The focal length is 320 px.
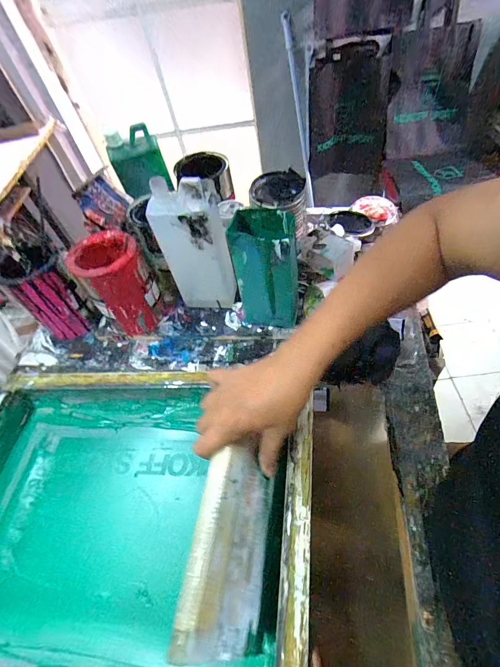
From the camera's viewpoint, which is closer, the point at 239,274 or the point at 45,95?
the point at 239,274

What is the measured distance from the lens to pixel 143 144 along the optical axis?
0.66 meters

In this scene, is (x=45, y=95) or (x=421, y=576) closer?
(x=421, y=576)

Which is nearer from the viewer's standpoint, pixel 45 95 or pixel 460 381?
pixel 460 381

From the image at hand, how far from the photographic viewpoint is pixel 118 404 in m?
0.54

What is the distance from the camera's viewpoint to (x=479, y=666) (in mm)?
261

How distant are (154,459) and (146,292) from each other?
287mm

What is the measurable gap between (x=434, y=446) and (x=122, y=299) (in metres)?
0.54

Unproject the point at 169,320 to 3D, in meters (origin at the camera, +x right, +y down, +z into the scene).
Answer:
(-0.145, -0.015, 0.638)

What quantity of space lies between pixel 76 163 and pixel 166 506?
6.435 feet

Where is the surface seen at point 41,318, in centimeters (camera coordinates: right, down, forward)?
(-36.8, -1.6, 63.7)

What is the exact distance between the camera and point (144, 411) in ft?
1.71

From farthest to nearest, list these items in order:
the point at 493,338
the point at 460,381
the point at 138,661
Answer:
the point at 493,338 → the point at 460,381 → the point at 138,661

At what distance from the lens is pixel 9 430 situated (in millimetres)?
528

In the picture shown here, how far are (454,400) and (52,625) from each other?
1.42 metres

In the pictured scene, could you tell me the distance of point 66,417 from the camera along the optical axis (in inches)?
21.51

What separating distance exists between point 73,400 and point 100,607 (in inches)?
12.37

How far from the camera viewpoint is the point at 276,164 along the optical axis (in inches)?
80.33

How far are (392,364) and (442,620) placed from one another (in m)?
0.35

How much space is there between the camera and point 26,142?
168.0 centimetres

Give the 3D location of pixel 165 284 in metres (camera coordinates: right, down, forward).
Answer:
(-0.161, -0.088, 0.687)

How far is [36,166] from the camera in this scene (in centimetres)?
176.5

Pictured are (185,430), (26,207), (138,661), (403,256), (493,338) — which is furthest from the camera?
(26,207)
